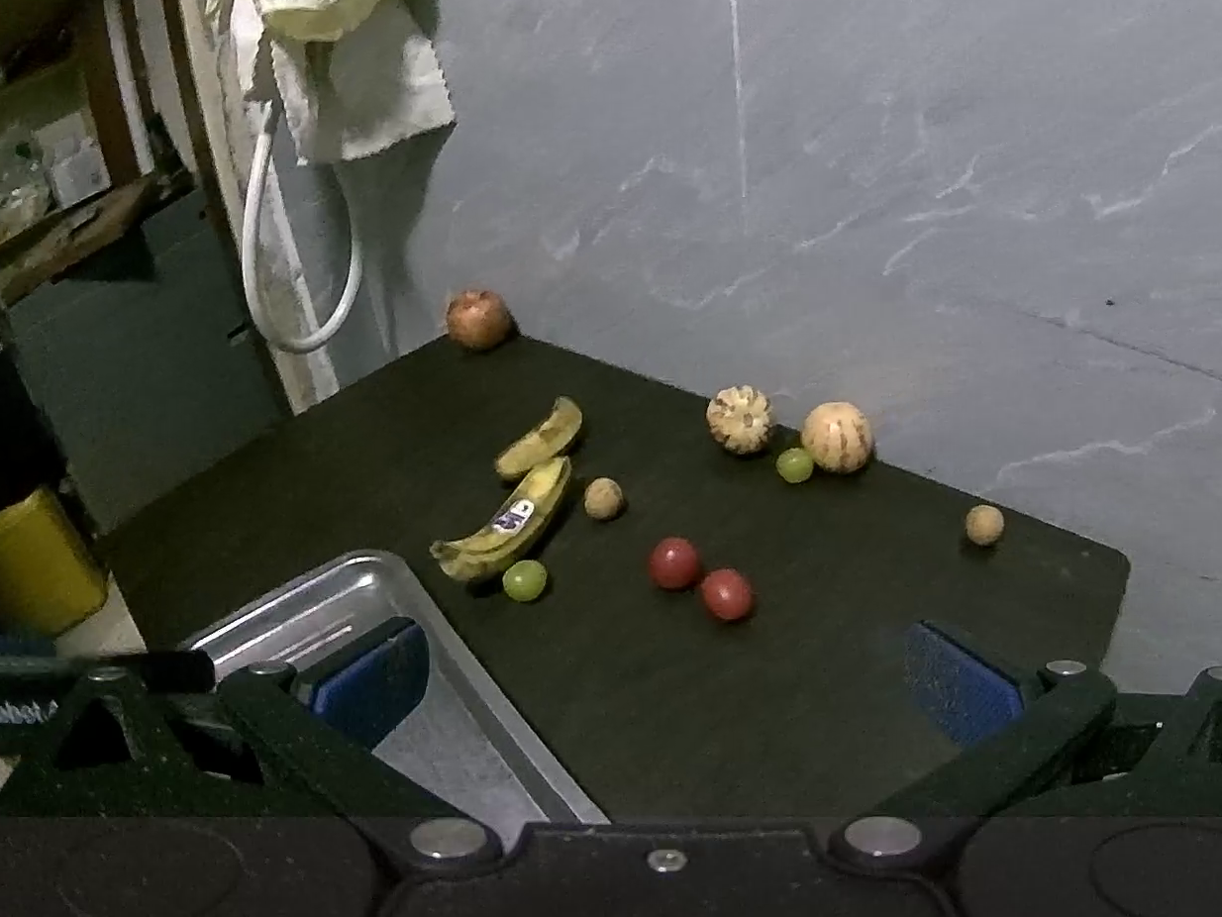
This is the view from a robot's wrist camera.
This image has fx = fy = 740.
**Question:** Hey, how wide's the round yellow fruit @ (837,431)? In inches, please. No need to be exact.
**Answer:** 2 inches

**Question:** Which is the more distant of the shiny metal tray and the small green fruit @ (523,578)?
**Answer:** The small green fruit

